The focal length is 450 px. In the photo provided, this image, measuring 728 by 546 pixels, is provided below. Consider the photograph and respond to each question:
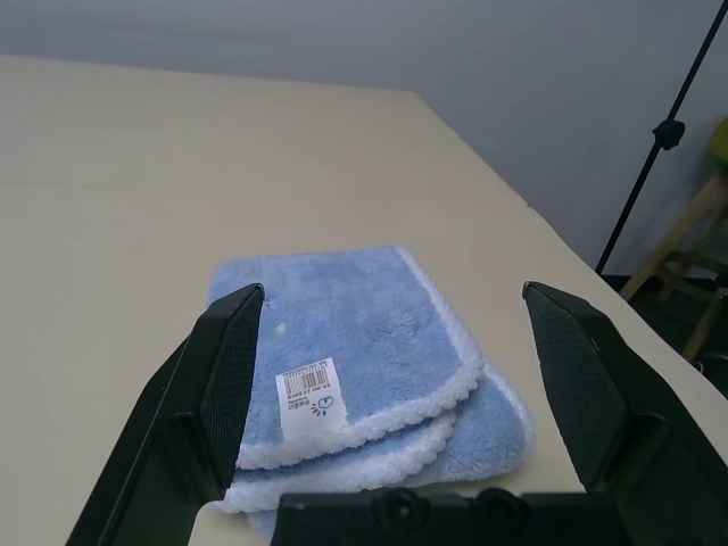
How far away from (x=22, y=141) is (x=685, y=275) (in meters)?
1.805

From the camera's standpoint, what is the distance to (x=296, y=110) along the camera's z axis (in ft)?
2.086

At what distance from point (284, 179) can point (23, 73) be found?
1.532 feet

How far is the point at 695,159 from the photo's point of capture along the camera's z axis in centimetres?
125.6

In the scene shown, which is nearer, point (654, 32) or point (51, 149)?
point (51, 149)

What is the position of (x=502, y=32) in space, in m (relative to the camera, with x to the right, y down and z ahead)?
(0.311, -0.518, 0.957)

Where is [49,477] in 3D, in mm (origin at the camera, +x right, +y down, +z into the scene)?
(-122, 81, 176)

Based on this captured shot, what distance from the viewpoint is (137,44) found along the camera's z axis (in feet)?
2.684

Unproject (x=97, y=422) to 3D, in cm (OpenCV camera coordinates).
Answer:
(-11.6, 6.7, 19.7)

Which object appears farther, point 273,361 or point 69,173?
point 69,173

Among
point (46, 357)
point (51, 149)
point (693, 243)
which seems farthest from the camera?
point (693, 243)

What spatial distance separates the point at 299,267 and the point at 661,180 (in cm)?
138.5

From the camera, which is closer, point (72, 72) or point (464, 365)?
point (464, 365)

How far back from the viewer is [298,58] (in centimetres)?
89.6

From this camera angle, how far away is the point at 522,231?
40.7cm

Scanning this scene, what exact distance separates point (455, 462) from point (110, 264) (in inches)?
9.44

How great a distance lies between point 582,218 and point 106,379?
1.332 meters

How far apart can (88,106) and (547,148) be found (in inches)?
39.92

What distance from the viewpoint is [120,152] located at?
43.3cm

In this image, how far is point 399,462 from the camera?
0.160 m

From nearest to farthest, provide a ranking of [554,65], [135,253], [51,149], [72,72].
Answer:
1. [135,253]
2. [51,149]
3. [72,72]
4. [554,65]

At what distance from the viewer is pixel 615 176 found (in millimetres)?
1227

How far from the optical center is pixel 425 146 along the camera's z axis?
0.574 metres
